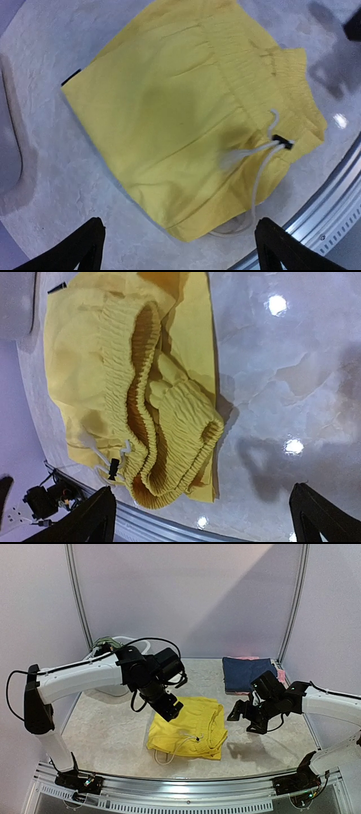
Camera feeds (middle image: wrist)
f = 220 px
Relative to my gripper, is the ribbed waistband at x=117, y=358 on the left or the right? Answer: left
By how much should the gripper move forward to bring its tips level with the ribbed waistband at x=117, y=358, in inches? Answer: 4.5 inches
